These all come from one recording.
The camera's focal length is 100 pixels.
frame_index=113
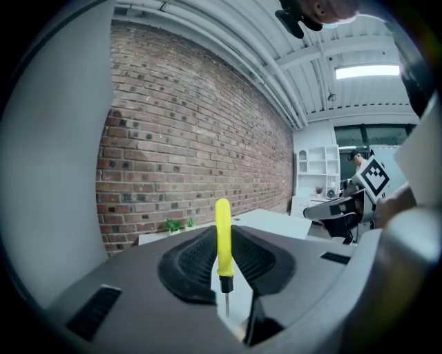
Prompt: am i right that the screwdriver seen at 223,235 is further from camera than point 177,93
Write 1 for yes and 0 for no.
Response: 0

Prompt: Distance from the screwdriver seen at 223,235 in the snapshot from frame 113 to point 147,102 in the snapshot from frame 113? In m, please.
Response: 0.772 meters

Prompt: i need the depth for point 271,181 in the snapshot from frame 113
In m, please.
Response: 1.476 meters

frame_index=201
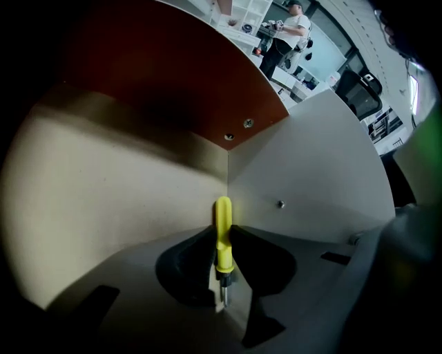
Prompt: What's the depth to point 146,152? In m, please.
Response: 0.084 meters

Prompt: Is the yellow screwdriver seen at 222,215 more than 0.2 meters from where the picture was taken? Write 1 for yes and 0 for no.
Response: 0

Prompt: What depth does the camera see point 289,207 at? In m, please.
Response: 0.075 meters

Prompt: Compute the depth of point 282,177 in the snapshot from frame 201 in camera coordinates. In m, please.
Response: 0.086 meters

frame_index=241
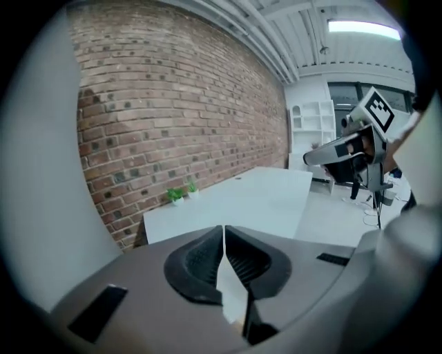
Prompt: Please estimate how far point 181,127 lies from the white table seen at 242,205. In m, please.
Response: 0.561 meters

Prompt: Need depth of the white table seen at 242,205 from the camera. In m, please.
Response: 0.503 meters

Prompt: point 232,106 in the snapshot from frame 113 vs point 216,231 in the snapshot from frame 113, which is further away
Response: point 232,106 in the snapshot from frame 113

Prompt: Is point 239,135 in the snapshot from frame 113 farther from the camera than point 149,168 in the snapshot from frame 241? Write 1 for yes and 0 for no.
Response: 1

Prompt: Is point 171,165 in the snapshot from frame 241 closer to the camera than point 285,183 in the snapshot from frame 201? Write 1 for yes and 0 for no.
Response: 0

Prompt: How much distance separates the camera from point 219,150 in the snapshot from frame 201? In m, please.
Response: 0.141 meters

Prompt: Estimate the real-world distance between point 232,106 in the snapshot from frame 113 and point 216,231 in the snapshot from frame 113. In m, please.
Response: 1.130 meters

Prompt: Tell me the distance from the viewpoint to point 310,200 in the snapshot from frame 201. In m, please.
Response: 0.064 meters

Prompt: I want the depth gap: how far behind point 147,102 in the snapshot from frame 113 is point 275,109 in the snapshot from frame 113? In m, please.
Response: 1.246 meters

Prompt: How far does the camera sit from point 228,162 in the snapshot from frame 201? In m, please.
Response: 0.144 meters

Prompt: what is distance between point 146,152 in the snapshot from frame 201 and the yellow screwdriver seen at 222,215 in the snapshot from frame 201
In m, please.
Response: 0.103 meters

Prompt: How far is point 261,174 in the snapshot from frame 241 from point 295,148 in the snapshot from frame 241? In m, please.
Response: 2.131 meters

